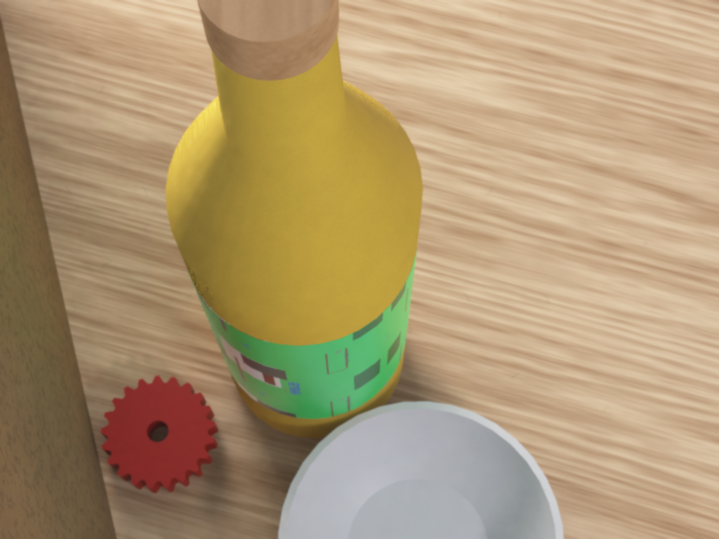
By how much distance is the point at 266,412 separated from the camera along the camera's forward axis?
1.663ft

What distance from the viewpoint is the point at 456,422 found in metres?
0.507

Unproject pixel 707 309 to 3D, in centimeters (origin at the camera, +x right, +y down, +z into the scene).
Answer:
(15.3, 1.8, 55.1)

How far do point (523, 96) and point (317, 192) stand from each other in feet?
0.925

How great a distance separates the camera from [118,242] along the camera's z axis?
0.562 m

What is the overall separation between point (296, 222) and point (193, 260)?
44 mm

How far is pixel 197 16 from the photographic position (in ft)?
1.964

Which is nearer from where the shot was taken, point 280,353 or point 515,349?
point 280,353

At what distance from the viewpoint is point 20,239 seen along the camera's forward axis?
1.588ft

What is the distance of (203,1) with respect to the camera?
25.8cm

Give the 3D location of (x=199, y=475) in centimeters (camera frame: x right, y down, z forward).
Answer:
(-6.7, 8.6, 52.4)

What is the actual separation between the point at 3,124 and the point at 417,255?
18.7 cm

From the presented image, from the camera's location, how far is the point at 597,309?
0.551 meters

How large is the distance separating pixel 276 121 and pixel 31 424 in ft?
0.565

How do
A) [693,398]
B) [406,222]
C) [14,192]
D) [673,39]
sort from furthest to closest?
[673,39]
[693,398]
[14,192]
[406,222]

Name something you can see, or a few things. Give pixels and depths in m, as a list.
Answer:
- gear [168, 453]: 0.518 m

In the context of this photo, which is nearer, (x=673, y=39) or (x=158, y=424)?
(x=158, y=424)

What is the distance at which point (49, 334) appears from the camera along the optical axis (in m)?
0.492
